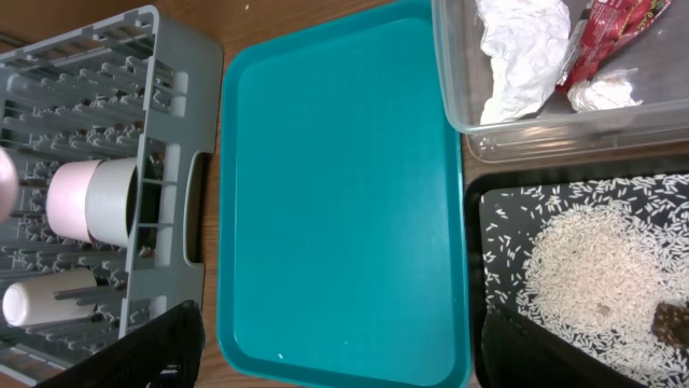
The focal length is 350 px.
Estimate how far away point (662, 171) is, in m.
0.28
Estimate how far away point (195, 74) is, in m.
0.46
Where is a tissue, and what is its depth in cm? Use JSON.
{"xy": [524, 41], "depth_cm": 29.8}
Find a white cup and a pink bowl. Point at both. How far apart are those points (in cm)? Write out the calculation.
White cup: at (32, 307), depth ≈ 45.2 cm
Pink bowl: at (66, 204), depth ≈ 43.9 cm
Difference in the image plane ≈ 14.6 cm
Depth difference = 45.2 - 43.9 = 1.3 cm
Straight-line distance = sqrt(difference in the image plane^2 + depth difference^2) = sqrt(14.6^2 + 1.3^2) = 14.7 cm
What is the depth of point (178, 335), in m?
0.08
